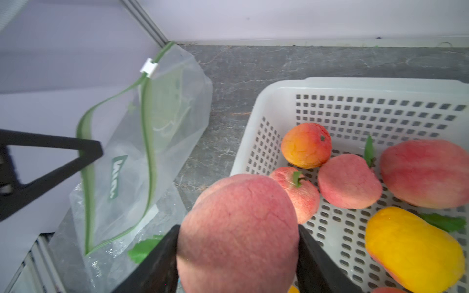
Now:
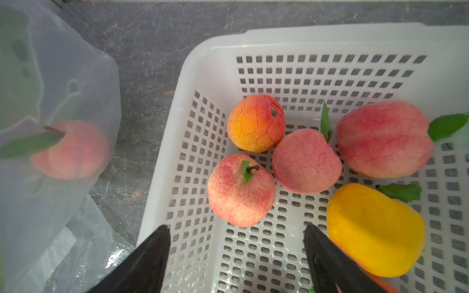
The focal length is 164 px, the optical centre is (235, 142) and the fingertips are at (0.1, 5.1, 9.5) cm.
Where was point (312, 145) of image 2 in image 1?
[355, 167]
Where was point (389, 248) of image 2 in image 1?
[422, 264]
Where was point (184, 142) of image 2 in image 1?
[252, 151]
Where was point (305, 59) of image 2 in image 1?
[353, 100]
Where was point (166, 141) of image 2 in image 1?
[242, 149]
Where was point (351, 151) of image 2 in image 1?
[393, 178]
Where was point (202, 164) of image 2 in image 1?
[260, 170]
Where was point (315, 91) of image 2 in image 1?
[361, 124]
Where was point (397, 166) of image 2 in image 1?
[437, 196]
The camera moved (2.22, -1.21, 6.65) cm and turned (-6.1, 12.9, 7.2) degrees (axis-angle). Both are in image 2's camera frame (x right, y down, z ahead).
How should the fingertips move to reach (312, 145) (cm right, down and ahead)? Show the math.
In image 1: (355, 167)
Lens distortion: small
Corrected for the turn = (355, 167) rotated by (6.1, -12.9, -7.2) degrees = (306, 136)
Shift in y = 136 − 145 = -9 px, too small to triangulate
Depth by eye ≈ 15.6 cm
Right of the camera = (x − centre x) × depth ÷ focal length = (312 − 235) × 15.6 ÷ 164 = 7.3 cm
Down from the camera = (y − centre y) × depth ÷ focal length = (145 − 142) × 15.6 ÷ 164 = 0.3 cm
Offset = (right, down, depth) − fingertips = (7.3, 0.3, 15.6) − (0.1, 5.1, 9.5) = (7.2, -4.8, 6.1) cm
Would the fingertips close on that exact spot? no
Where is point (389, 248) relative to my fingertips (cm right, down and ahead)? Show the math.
In image 1: (422, 264)
Lens distortion: small
Corrected for the turn = (422, 264) rotated by (6.1, -12.9, -7.2) degrees = (355, 203)
Shift in y = 203 − 248 = -45 px
Pixels from centre = 203 − 142 = 61 px
Depth = (focal length × move down − pixels from centre × move ahead) ÷ shift = (164 × (-1.21) − 61 × 6.65) ÷ (-45) = (-198.44 − 405.65) ÷ (-45) = -604.09 ÷ (-45) = 13.4 cm
Right of the camera ≈ 12.6 cm
Down from the camera ≈ 8.1 cm
Offset = (right, down, depth) − fingertips = (12.6, 8.1, 13.4) − (0.1, 5.1, 9.5) = (12.5, 3.0, 3.9) cm
Would the fingertips close on that exact spot? no
